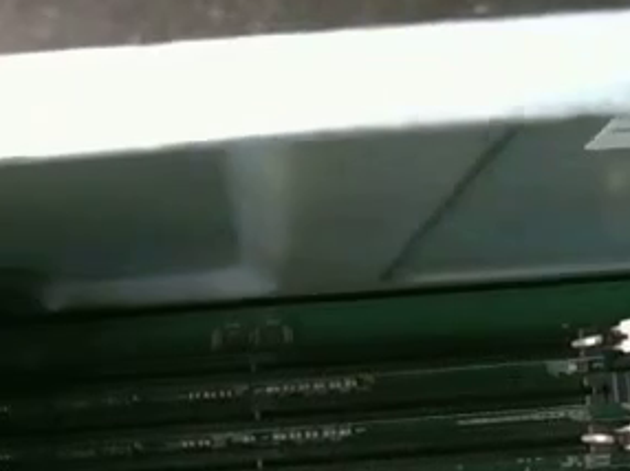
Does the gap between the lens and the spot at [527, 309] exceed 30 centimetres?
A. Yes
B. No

B.

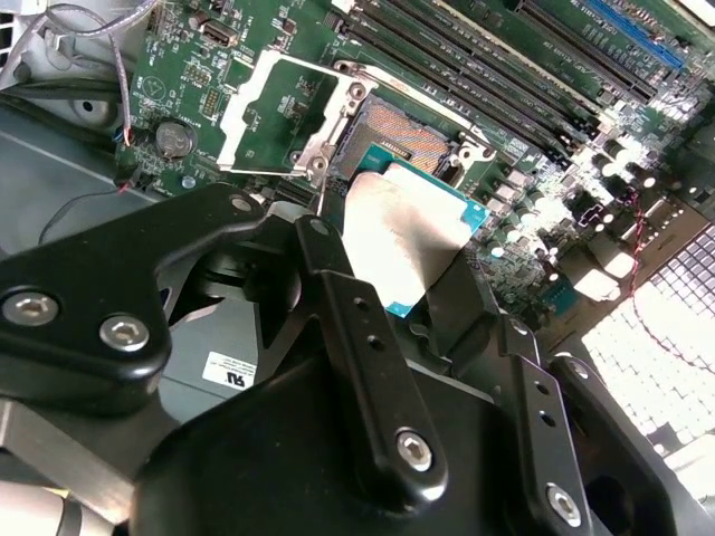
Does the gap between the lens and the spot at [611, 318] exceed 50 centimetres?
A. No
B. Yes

A.

